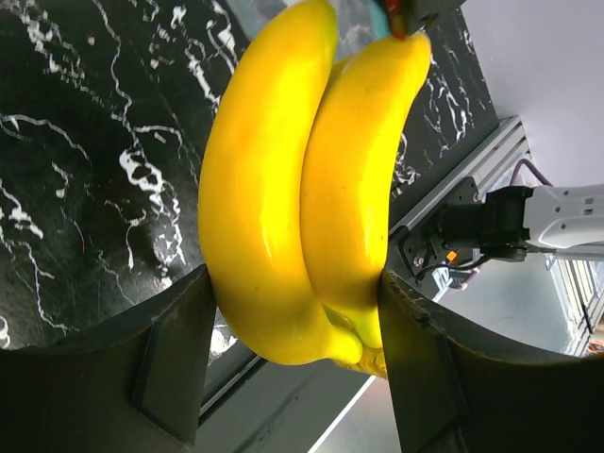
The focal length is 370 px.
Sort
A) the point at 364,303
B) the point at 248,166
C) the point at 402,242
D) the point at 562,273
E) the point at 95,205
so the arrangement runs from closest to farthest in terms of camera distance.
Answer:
the point at 248,166, the point at 364,303, the point at 95,205, the point at 402,242, the point at 562,273

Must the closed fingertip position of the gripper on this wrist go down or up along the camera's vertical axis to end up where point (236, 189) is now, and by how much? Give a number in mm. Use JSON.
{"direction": "up", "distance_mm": 33}

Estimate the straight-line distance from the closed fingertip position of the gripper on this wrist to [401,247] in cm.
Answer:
36.3

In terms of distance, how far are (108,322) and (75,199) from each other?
247mm

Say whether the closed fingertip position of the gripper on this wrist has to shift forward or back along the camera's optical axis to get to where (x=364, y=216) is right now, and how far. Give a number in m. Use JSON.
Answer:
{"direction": "back", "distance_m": 0.018}

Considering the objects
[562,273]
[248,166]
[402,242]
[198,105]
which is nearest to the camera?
[248,166]

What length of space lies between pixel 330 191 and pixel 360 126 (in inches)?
1.03

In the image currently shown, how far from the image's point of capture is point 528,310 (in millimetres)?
706

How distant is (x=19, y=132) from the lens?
268mm

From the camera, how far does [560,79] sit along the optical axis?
60.8 centimetres

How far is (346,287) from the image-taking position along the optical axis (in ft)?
0.451

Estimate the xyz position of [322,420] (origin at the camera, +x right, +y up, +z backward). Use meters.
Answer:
(0.022, -0.218, -0.418)

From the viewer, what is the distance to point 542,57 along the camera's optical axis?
23.85 inches

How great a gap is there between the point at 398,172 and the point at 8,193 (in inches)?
16.46

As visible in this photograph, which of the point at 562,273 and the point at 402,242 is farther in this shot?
the point at 562,273

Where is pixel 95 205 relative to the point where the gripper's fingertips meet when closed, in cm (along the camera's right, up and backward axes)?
(-16.6, 3.9, -14.6)

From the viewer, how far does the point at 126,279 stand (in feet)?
1.009

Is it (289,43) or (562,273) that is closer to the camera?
(289,43)

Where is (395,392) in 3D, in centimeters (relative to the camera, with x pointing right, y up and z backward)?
(2.9, -5.1, -11.6)

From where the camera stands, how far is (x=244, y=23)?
0.371 m

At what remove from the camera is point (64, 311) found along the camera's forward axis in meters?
0.283

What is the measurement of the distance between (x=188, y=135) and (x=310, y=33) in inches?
9.13

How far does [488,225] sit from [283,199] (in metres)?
0.398

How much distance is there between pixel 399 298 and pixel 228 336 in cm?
28.1

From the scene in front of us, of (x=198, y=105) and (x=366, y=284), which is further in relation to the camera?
(x=198, y=105)

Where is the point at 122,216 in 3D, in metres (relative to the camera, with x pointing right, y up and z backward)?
(-0.152, 0.011, -0.306)

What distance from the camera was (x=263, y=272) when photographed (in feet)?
0.412
